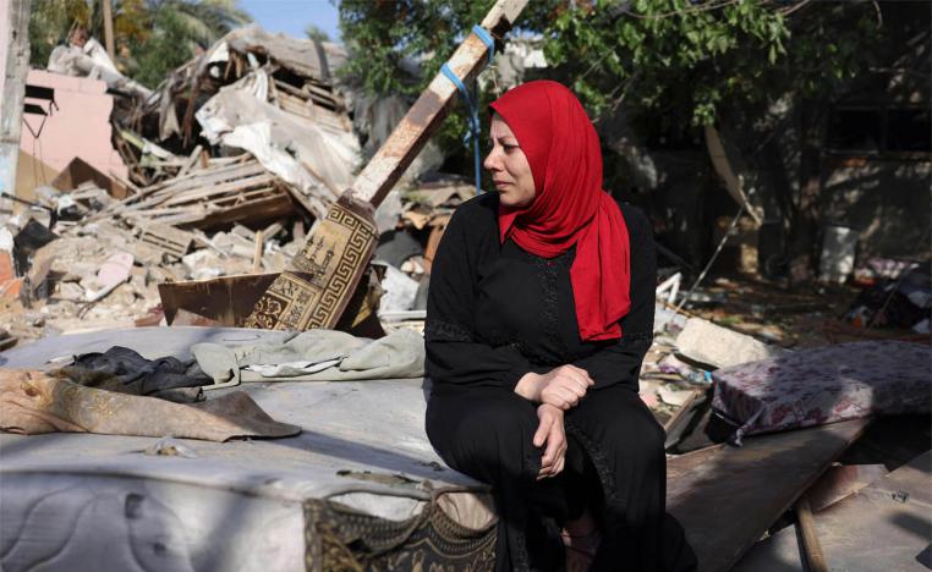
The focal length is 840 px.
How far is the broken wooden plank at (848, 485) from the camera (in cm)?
359.0
